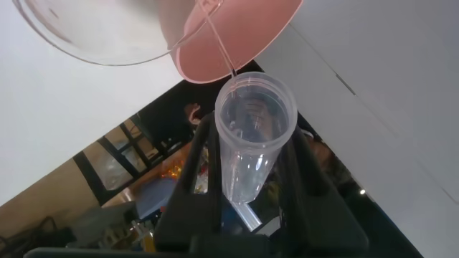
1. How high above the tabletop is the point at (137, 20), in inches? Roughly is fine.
0
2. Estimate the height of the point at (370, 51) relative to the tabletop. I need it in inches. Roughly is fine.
6
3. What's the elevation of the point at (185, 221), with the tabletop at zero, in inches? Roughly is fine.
7
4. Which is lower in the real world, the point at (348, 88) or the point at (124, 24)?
point at (124, 24)
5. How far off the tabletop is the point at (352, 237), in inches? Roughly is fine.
8
